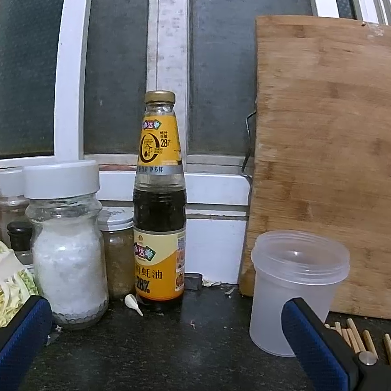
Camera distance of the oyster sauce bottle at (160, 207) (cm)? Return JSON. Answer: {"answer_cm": 27.2}
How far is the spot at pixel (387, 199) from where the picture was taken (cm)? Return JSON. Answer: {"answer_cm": 26.4}
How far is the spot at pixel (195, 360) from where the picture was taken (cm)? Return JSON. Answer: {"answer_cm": 21.6}
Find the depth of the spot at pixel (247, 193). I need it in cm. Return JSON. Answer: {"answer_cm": 34.7}
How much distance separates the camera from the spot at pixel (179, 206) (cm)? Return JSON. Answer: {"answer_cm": 28.1}
